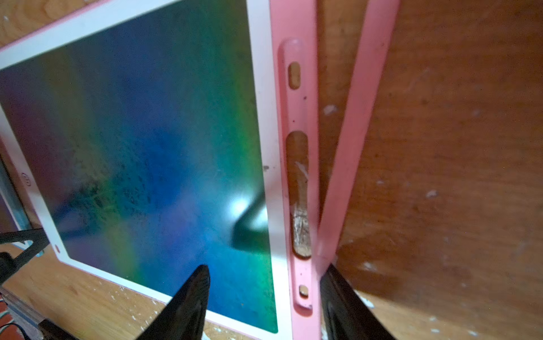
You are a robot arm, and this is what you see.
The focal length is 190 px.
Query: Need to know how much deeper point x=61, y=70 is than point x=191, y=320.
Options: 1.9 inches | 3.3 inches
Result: 1.9 inches
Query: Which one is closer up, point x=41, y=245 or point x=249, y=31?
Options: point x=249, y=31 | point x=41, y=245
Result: point x=249, y=31
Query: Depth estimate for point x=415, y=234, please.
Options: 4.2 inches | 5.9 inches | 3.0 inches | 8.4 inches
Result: 3.0 inches
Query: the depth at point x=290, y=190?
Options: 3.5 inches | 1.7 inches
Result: 3.5 inches
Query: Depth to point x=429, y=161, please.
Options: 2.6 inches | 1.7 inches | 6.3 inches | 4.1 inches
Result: 2.6 inches
